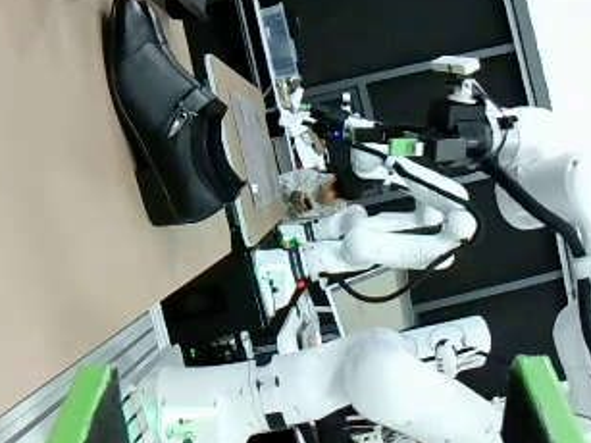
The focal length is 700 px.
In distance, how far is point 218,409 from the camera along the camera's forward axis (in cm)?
100.1

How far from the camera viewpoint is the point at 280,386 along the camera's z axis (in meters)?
1.003

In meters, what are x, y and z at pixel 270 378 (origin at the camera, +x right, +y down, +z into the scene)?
(-0.038, 0.233, 1.015)

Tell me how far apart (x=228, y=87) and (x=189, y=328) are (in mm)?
772

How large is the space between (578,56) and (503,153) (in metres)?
3.649

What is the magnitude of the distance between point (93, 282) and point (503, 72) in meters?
4.461

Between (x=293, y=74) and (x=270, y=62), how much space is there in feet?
0.624

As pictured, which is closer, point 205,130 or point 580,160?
point 205,130

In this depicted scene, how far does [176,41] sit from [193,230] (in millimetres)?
359

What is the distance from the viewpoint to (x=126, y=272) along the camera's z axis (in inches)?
26.32

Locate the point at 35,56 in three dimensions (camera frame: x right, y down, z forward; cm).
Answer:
(-22.0, -13.6, 54.9)

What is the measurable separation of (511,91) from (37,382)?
180.70 inches

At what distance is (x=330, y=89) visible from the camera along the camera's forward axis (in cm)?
476.3

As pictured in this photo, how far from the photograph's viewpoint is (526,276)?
4.525 meters

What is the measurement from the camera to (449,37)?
15.172 feet

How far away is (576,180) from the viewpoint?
88.8 centimetres

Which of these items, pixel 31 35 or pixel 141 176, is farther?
pixel 141 176

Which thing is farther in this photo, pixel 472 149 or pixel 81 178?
pixel 472 149

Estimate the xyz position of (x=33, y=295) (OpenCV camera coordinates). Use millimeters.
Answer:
(-184, 53, 466)

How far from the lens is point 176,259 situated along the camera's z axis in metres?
0.856

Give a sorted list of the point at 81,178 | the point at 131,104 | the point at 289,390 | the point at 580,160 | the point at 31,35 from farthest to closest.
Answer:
the point at 289,390 > the point at 580,160 > the point at 131,104 > the point at 81,178 > the point at 31,35

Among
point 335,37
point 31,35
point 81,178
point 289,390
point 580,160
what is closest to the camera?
point 31,35

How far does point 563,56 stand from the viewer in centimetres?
411.9
